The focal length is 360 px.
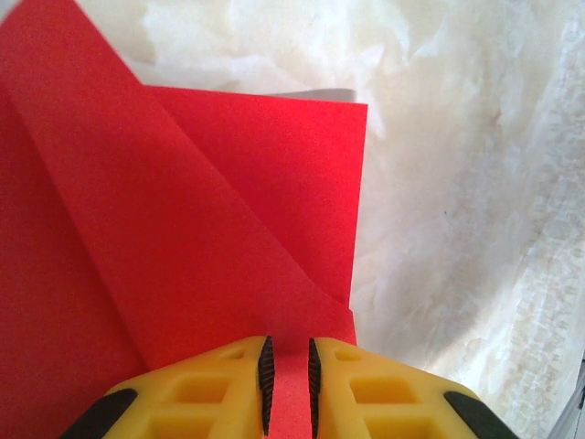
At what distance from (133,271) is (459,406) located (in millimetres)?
62

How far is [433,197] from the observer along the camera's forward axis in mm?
136

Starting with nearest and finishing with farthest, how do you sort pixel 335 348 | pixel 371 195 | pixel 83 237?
pixel 83 237
pixel 335 348
pixel 371 195

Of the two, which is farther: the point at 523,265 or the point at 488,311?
the point at 523,265

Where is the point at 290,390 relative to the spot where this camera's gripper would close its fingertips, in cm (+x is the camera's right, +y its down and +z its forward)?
(0.0, 1.3, 0.6)

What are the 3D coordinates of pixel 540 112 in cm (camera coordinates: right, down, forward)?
(13.7, -5.9, 19.2)

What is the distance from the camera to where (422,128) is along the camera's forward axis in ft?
0.401

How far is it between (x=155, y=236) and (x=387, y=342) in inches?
3.98

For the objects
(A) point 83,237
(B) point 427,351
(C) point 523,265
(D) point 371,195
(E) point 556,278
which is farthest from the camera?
(E) point 556,278

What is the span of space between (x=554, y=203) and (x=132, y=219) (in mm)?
276

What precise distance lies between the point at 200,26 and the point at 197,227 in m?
0.038

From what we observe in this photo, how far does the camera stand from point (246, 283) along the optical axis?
83 millimetres

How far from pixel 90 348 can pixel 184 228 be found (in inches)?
1.09

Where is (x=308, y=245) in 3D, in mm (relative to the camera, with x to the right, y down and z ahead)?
(6, 6, 95)

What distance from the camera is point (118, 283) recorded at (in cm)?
6.6

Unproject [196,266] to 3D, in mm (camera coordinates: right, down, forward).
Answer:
(-19, 9, 75)

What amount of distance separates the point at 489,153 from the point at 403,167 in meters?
0.068

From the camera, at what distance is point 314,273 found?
9.8 cm

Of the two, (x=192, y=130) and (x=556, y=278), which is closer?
(x=192, y=130)

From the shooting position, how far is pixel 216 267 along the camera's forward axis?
7.7 centimetres

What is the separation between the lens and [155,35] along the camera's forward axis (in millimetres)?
63

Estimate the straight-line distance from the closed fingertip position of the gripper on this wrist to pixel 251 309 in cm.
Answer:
1.8

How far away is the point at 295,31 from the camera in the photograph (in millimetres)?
81

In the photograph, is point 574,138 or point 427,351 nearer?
point 427,351

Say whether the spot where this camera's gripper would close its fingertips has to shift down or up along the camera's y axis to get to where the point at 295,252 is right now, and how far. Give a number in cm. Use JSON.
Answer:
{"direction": "up", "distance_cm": 2.7}

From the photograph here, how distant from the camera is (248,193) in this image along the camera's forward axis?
79 mm

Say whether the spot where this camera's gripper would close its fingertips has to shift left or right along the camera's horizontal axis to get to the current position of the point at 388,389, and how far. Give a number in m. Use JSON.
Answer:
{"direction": "right", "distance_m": 0.019}
